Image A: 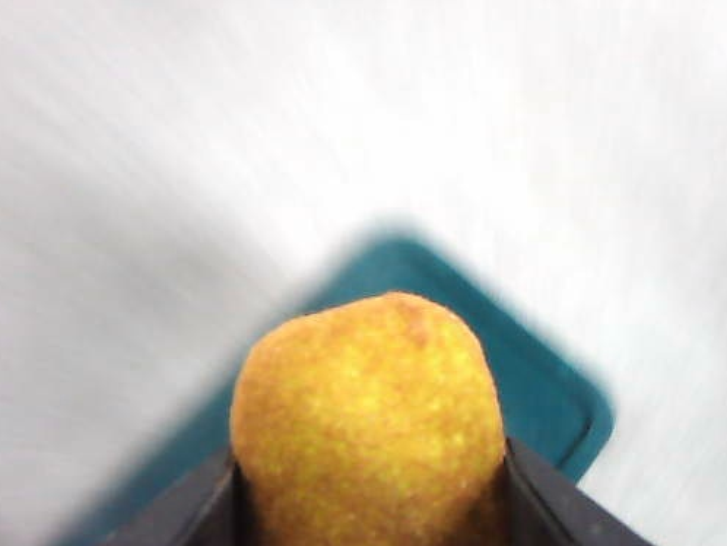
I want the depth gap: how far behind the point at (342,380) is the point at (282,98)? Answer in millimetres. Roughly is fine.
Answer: Approximately 316 mm
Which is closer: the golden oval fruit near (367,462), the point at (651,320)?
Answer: The golden oval fruit near (367,462)
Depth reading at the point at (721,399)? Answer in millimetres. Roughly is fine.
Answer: Approximately 353 mm
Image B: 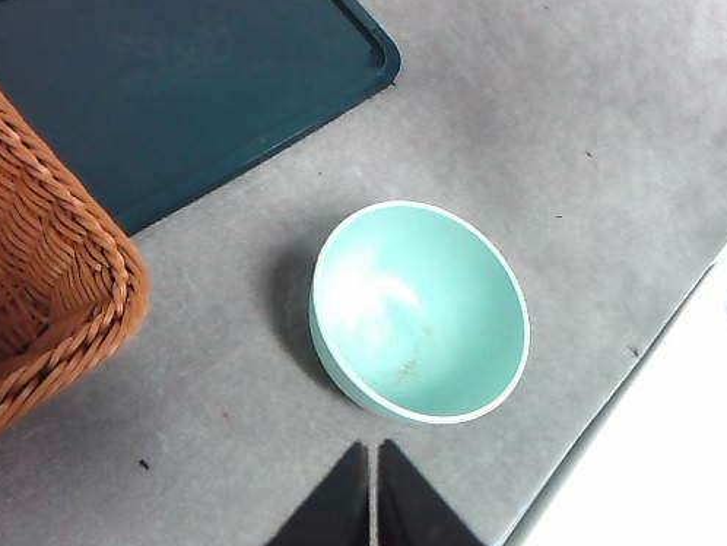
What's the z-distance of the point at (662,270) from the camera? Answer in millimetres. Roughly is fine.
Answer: Approximately 493 mm
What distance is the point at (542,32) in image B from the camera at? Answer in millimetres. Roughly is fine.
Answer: Approximately 561 mm
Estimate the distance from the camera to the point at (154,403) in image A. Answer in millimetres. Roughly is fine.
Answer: Approximately 336 mm
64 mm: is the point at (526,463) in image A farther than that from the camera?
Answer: Yes
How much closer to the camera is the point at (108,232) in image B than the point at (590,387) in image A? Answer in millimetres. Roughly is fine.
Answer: 66 mm
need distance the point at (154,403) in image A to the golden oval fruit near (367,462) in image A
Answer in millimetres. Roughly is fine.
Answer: Approximately 264 mm
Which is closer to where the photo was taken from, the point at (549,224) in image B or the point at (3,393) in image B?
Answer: The point at (3,393) in image B
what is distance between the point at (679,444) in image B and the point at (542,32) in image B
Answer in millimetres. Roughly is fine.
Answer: Approximately 344 mm
